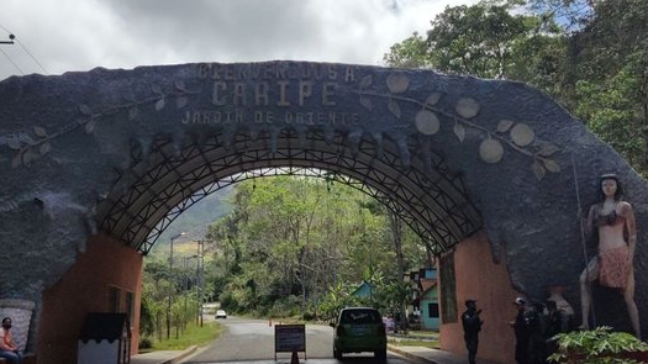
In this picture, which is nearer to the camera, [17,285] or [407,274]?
[17,285]

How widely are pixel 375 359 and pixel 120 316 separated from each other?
801 cm

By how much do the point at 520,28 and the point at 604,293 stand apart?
2096 centimetres

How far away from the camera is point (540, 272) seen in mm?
14060

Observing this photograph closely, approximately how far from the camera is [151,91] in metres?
14.6

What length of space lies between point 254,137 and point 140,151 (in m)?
2.86

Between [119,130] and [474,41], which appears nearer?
[119,130]

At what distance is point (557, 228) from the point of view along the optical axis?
14.3 meters

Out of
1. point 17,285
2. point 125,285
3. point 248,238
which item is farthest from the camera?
point 248,238

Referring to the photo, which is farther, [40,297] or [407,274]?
[407,274]

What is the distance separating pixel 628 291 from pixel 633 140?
1074 centimetres

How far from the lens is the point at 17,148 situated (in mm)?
13765

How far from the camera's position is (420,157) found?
15931 millimetres

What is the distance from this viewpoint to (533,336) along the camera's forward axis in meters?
12.2

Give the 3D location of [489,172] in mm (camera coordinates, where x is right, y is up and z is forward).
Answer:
(3950, 231, 14786)

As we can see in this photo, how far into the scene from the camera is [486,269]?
18380 millimetres

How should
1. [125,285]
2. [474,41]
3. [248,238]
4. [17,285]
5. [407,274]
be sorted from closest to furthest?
[17,285] → [125,285] → [474,41] → [407,274] → [248,238]

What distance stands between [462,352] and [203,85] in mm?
12795

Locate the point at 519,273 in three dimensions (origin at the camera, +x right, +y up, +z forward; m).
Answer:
(4.46, -2.10, 14.09)

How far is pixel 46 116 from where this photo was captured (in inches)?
561

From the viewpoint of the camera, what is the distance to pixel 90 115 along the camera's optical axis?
14.3 metres

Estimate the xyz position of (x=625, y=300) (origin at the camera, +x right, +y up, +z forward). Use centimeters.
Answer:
(667, -263, 1373)

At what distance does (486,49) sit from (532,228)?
2030 cm
